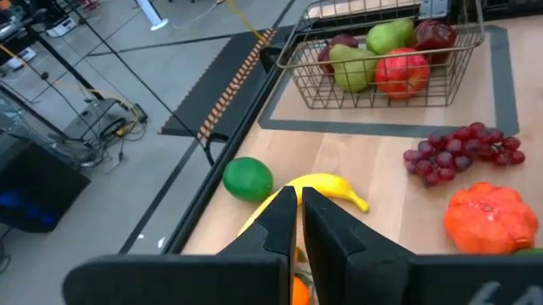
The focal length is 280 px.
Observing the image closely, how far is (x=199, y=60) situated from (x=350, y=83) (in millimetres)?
2734

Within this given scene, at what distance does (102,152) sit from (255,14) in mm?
2227

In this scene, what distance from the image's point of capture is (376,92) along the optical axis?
0.501 m

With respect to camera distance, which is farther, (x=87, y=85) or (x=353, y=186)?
(x=87, y=85)

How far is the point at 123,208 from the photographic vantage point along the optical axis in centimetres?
183.4

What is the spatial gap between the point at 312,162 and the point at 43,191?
2219 millimetres

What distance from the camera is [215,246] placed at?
413mm

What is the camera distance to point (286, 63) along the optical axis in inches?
25.96

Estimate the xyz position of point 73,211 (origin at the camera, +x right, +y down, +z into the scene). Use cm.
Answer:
(-147.6, 41.5, 200.4)

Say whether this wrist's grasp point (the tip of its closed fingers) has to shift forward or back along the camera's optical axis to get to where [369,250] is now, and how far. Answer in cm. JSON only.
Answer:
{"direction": "back", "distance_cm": 5.0}

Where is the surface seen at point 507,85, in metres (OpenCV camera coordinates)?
(0.360, -0.108, 0.417)

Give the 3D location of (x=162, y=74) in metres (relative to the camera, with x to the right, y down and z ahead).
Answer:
(-1.221, -0.892, 3.006)

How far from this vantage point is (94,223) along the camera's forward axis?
72.49 inches

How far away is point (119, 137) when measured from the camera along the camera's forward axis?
2.434 m

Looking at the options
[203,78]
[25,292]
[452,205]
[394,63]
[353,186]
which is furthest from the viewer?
[203,78]

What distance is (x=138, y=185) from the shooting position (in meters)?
1.928

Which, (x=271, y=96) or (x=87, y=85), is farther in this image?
(x=87, y=85)

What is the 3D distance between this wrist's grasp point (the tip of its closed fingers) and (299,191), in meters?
0.279

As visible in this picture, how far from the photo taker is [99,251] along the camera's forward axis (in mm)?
1661

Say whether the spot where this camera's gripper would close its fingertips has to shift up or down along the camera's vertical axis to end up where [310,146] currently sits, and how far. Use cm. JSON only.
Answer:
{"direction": "up", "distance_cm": 3.3}

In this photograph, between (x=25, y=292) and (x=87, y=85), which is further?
(x=87, y=85)

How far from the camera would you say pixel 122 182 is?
6.612ft

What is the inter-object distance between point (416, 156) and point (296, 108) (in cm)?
25.7

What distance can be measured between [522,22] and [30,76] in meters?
4.959

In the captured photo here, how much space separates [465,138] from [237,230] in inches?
13.09

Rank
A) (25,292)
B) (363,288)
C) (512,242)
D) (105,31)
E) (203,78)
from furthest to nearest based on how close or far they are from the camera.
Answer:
1. (105,31)
2. (203,78)
3. (25,292)
4. (512,242)
5. (363,288)

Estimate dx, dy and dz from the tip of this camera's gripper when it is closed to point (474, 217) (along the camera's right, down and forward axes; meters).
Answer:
(0.190, 0.043, 0.160)
